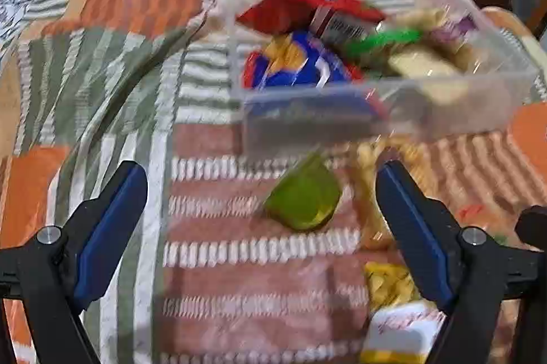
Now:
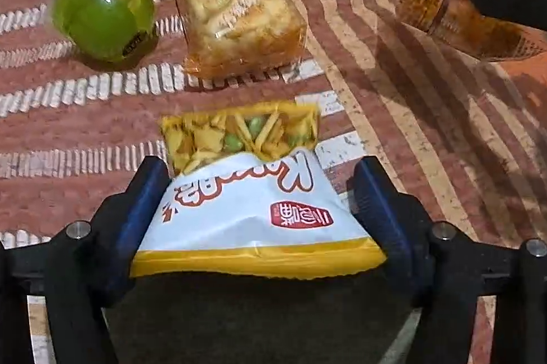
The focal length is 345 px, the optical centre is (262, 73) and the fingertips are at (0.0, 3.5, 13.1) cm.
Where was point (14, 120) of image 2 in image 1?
[226, 270]
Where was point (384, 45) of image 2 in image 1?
[485, 204]
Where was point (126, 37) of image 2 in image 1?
[323, 215]
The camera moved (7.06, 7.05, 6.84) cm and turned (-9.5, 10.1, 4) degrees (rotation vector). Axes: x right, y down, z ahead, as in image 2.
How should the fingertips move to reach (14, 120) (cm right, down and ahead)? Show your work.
Same point in image 1: (226, 270)
Lens distortion: too large to triangulate
Depth ≈ 13.5 cm
Right of the camera ≈ -12.1 cm
Down from the camera ≈ 2.3 cm
Offset = (right, down, depth) − fingertips = (-12.1, 2.3, 13.5) − (0.0, 3.5, 13.1) = (-12.1, -1.2, 0.4) cm
Between the fingers? no
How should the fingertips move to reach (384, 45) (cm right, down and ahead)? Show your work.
Same point in image 1: (485, 204)
Lens distortion: too large to triangulate
Depth ≈ 18.8 cm
Right of the camera ≈ 7.0 cm
Down from the camera ≈ -1.6 cm
Offset = (right, down, depth) − fingertips = (7.0, -1.6, 18.8) − (0.0, 3.5, 13.1) = (7.0, -5.1, 5.7) cm
Between the fingers? no
